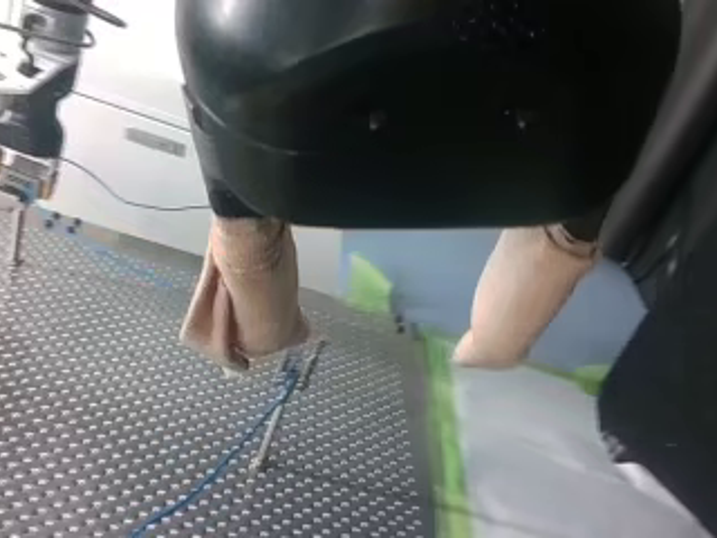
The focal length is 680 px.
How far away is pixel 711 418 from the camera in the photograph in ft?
2.97

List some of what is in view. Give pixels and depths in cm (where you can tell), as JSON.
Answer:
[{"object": "cable", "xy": [216, 471]}, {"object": "thin post", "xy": [276, 420], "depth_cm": 68.4}]

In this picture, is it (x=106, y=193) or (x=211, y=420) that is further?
(x=106, y=193)

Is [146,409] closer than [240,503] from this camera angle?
No

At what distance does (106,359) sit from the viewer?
0.76 meters

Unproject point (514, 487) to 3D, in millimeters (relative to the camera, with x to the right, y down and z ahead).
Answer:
(190, 266, 826)

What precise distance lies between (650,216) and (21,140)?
1259mm

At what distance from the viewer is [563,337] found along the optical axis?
4.009 feet

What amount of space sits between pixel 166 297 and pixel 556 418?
0.59 m

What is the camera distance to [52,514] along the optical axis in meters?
0.57

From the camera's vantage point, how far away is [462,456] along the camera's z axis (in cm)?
84.2

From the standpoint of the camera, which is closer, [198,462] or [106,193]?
[198,462]

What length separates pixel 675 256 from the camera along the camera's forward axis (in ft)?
4.53

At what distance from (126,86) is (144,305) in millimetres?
699

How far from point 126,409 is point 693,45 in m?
1.22

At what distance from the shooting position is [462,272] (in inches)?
50.56

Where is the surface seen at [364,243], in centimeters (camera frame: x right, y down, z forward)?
(1.0, -4.8, 125.9)

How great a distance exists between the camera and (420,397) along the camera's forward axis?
35.97 inches
